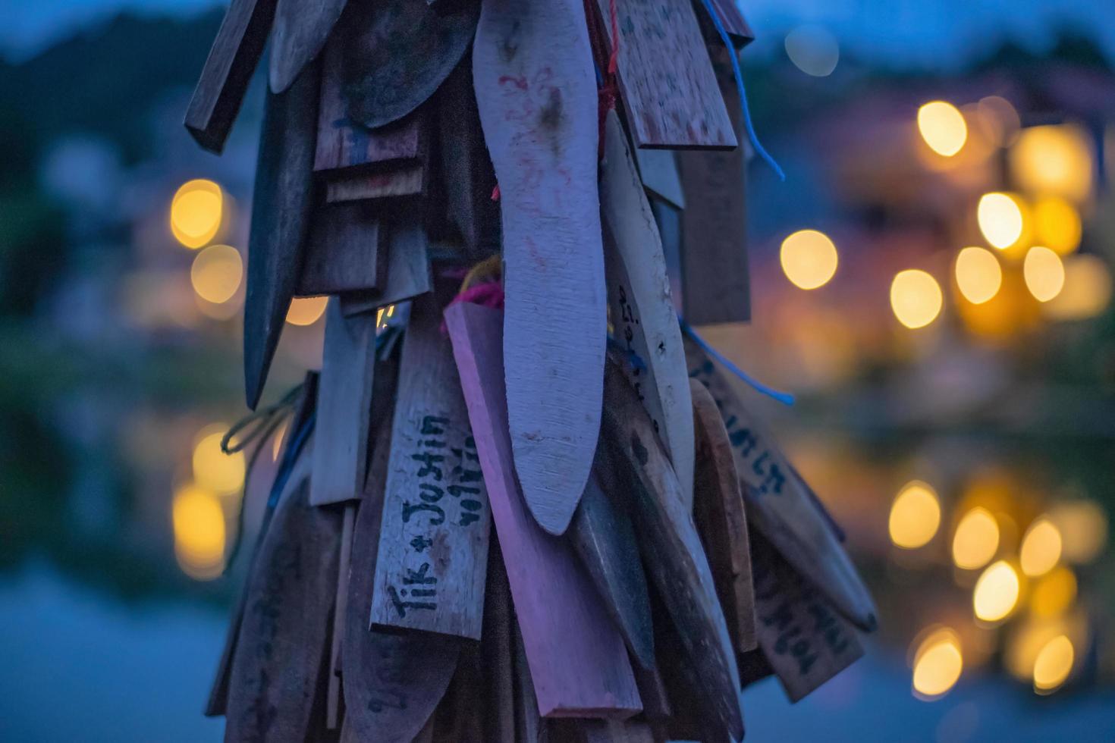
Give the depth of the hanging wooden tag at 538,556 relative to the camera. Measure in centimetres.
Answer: Roughly 52.1 cm.
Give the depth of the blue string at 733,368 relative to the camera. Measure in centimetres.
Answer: Roughly 59.9 cm.
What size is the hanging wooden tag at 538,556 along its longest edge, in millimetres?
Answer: I'd say 148 mm.
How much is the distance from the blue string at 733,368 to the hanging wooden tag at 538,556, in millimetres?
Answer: 126 mm
